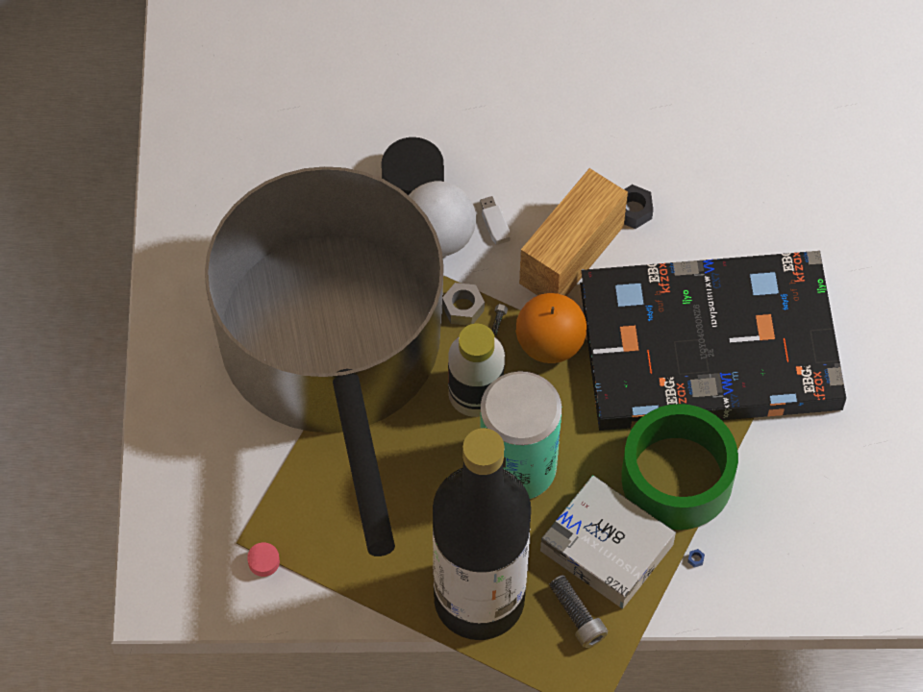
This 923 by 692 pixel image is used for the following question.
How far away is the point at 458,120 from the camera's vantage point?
2395mm

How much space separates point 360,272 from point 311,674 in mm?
799

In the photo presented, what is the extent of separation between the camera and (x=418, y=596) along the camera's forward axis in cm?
218.3

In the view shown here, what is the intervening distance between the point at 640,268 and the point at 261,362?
362mm

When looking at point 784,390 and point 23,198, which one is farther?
point 23,198

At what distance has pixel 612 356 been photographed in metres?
2.258

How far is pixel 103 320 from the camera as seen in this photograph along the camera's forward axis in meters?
3.182

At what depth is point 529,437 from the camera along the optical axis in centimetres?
211.4

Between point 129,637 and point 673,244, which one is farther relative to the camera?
point 673,244

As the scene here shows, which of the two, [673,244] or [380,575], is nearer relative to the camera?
[380,575]

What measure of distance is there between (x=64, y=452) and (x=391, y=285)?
2.984ft

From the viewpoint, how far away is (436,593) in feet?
7.023

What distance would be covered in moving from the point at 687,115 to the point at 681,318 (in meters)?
0.225

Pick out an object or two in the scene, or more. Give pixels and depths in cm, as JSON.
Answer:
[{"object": "block", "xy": [573, 235], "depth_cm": 226.9}]

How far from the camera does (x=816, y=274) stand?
7.529ft

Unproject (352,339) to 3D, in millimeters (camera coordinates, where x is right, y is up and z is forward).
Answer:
(-95, 5, 2286)

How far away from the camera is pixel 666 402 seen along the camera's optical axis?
88.12 inches

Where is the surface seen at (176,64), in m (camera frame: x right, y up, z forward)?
(-0.263, 0.260, 2.421)
